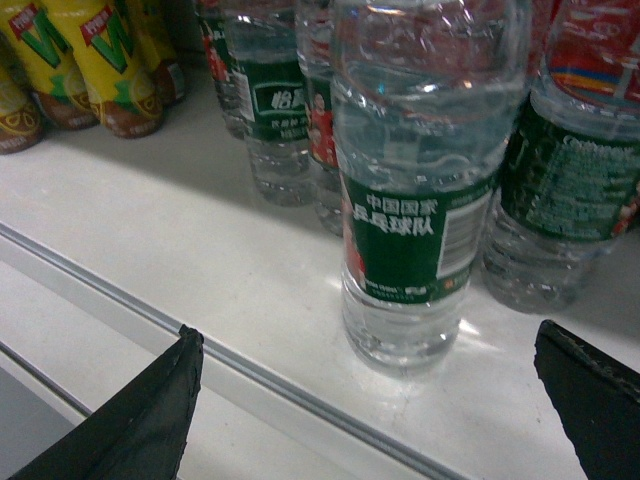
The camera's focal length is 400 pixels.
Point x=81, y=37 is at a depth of 340 mm.
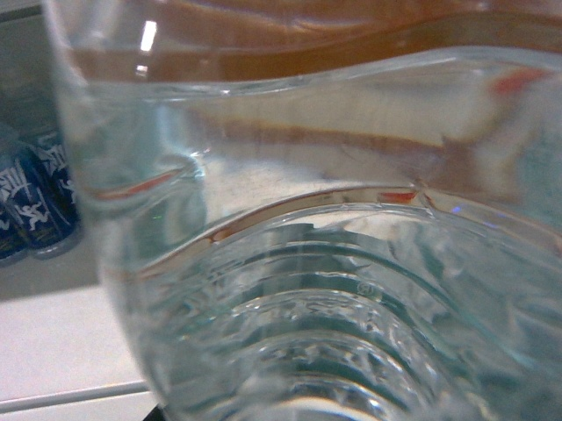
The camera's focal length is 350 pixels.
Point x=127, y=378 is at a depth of 300 mm.
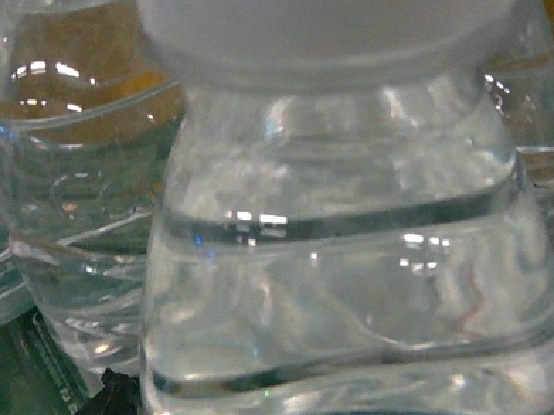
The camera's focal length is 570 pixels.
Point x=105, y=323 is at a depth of 131 mm.
